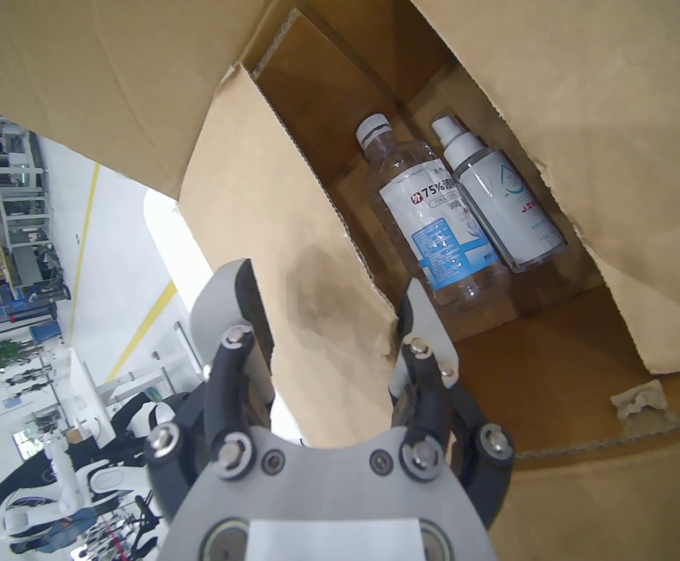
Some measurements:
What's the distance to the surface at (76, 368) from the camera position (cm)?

138.5cm.

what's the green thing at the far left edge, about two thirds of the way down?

a plant

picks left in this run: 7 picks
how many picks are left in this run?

7 picks

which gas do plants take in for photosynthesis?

carbon dioxide

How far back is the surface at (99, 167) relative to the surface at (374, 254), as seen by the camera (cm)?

170.8cm.

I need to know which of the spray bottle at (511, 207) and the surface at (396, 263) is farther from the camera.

The surface at (396, 263).

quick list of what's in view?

A cardboard box with two clear labelled bottles in it, a gripper, and a workspace with yellow floor lines, a white robot arm and other equipment behind.

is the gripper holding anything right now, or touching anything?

It isn't holding anything; its jaws are open around a cardboard flap, and I can't tell if they touch it.

